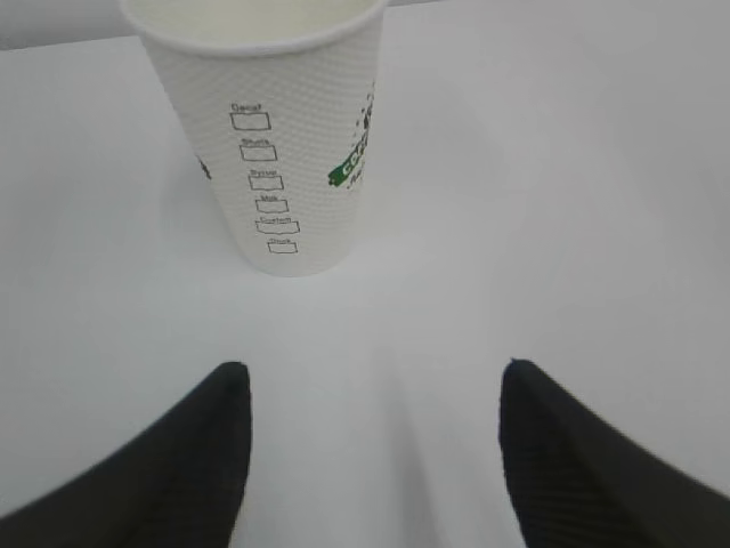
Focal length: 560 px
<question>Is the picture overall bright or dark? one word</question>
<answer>Bright</answer>
<question>Need the farther of the green logo @ <355, 166> and the point at <76, 510> from the camera.</question>
<answer>green logo @ <355, 166></answer>
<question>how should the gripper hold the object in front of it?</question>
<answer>Gently around the sides, without crushing it</answer>
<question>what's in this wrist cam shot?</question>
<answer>A white paper coffee cup with printed checkboxes and a green logo stands on a pale surface, with two dark gripper fingers in the foreground.</answer>
<question>What distance is the point at <251, 305> from the camera at? Answer in cm. Roughly is fine. Number only.</question>
<answer>24</answer>
<question>please estimate depth for the point at <368, 508>
Answer in cm. Roughly is fine. Number only.</question>
<answer>19</answer>
<question>What's the depth of the point at <671, 343> in this frame? Answer in cm. Roughly is fine. Number only.</question>
<answer>23</answer>
